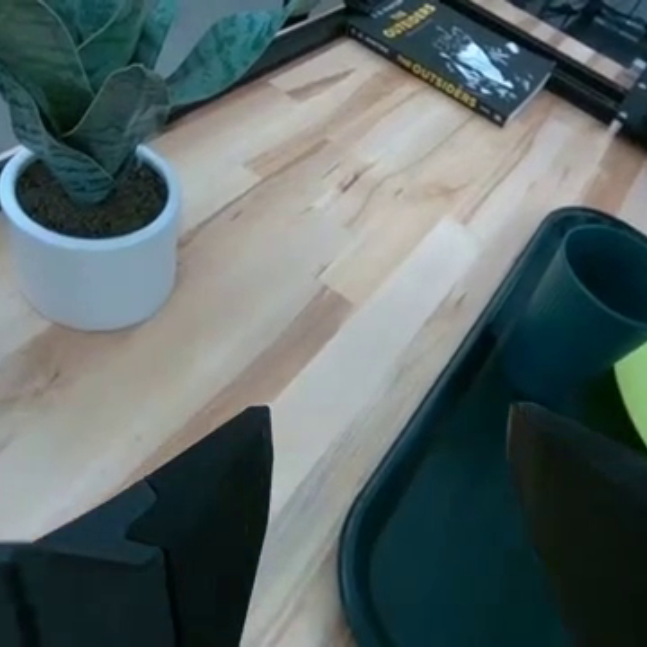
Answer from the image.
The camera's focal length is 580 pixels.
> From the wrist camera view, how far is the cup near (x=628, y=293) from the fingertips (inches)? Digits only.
12.9
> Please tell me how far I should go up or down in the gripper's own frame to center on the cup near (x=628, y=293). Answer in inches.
2.0 down
